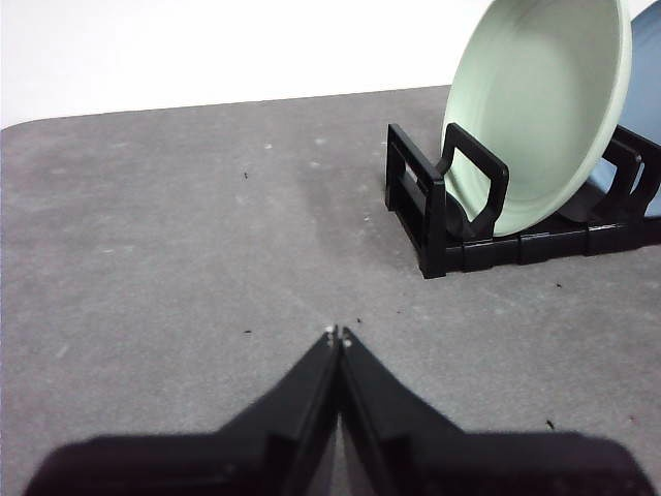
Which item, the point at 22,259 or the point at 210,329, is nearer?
the point at 210,329

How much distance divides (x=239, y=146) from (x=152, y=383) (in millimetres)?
365

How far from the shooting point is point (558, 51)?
338 millimetres

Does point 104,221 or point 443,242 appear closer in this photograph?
point 443,242

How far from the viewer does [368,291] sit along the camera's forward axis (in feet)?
1.084

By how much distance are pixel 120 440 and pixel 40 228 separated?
0.431 meters

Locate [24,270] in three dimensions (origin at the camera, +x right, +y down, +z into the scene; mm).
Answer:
(-243, 17, 364)

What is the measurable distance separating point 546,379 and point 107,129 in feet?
2.007

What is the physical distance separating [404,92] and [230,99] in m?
0.270

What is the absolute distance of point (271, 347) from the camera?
288 millimetres

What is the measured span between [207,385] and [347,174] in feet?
0.959

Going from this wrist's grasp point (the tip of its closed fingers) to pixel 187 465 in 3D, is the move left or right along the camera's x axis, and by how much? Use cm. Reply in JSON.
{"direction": "left", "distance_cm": 1.7}

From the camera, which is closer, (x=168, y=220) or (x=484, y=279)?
(x=484, y=279)

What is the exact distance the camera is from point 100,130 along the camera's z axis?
2.070 feet

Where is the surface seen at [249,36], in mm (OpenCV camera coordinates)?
(-130, -309, 686)

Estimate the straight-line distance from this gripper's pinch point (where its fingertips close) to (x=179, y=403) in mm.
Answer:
161

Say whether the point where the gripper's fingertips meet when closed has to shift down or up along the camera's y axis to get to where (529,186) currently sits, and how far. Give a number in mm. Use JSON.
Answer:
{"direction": "up", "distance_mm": 73}

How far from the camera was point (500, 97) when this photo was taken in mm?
399

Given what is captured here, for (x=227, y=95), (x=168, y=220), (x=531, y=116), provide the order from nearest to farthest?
(x=531, y=116) < (x=168, y=220) < (x=227, y=95)

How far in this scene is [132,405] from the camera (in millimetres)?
256

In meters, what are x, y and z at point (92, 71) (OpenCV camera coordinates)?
(-0.350, -0.252, 0.672)

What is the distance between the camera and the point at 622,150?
34.4cm

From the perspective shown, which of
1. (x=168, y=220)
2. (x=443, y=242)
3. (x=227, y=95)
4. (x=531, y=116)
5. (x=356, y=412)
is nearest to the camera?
(x=356, y=412)

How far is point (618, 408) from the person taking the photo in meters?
0.244

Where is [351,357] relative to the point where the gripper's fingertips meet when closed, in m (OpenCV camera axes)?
(0.003, -0.002, -0.024)

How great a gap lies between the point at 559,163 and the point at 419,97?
43.2 cm

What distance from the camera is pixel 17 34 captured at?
2.068 feet
